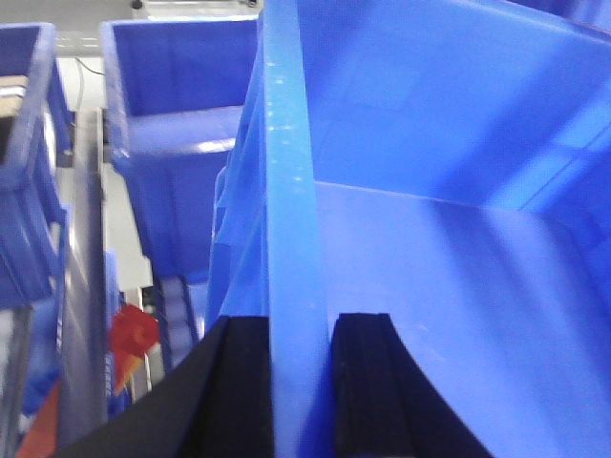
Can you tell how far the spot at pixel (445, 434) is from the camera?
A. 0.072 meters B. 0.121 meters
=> A
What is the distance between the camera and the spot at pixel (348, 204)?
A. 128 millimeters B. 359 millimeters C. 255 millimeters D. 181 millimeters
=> B
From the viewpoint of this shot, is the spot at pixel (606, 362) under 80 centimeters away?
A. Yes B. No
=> A
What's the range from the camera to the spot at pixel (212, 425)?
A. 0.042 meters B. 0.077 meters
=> B
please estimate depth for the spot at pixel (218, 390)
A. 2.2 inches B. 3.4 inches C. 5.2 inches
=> B
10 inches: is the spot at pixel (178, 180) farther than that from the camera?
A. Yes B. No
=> A
